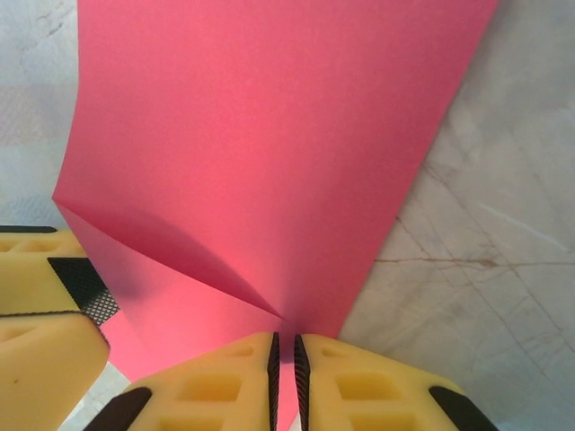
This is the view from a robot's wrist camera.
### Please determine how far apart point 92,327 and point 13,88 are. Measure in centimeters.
9.7 centimetres.

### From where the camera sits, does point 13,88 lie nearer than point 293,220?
No.

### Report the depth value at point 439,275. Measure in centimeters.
6.7 centimetres.

